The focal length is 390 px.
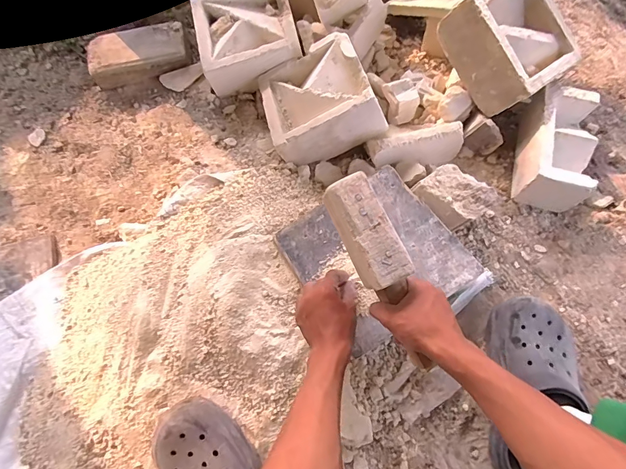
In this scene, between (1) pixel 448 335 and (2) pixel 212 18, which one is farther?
(2) pixel 212 18

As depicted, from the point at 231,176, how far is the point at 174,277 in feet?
0.73

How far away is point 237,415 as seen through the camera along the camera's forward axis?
569mm

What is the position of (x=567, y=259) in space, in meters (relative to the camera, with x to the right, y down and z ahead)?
(0.450, 0.045, 0.681)

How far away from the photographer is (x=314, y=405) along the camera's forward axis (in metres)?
0.39

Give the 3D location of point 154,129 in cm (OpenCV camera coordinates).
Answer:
(-33.5, -22.1, 81.2)

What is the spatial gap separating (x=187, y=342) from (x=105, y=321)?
16.2 cm

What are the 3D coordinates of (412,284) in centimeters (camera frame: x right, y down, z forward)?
(12.3, 6.2, 47.5)

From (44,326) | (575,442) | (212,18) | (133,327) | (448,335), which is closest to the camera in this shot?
(575,442)

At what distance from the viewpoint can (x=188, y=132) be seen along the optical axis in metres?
0.80

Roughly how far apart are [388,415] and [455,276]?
239 millimetres

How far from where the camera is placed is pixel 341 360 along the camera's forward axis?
1.533ft

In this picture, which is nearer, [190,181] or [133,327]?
[133,327]

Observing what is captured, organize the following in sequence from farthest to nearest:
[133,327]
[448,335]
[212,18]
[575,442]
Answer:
[212,18] > [133,327] > [448,335] > [575,442]

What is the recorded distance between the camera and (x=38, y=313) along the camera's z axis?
0.67 m

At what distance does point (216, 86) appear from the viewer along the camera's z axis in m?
0.79

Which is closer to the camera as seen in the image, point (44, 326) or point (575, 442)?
point (575, 442)

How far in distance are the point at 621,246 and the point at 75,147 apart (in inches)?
41.95

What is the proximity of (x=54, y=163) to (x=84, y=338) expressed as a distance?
39.1 centimetres

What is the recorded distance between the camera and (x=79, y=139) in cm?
81.4

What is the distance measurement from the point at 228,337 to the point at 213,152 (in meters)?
0.38

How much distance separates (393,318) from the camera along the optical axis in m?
0.45

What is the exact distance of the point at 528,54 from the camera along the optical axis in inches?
26.60
